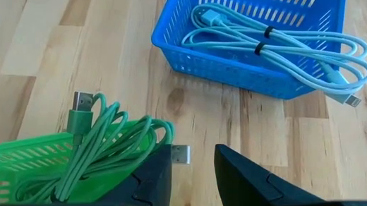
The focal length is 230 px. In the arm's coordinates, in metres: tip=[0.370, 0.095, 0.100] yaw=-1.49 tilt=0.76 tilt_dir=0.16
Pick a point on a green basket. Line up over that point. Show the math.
Green basket: at (8, 170)
Spot straight below the gripper: (194, 180)
Error right in the picture ≈ -0.163 m
Error up in the picture ≈ 0.005 m
Picture right, in the arm's axes = (cos(yaw), sin(yaw)) = (cos(-1.49), sin(-1.49)) = (0.081, -0.997)
Picture up, in the arm's axes = (-sin(yaw), cos(yaw)) = (0.997, 0.081)
Move = error right × picture right + error up × picture up = -0.163 × (0.081, -0.997) + 0.005 × (0.997, 0.081) = (-0.008, 0.163) m
New position = tip + move = (0.370, 0.095) + (-0.008, 0.163) = (0.362, 0.258) m
Distance to move = √((-0.008)² + 0.163²) = 0.163 m
Already lined up (within 0.02 m)? 0.163 ≥ 0.02, so no
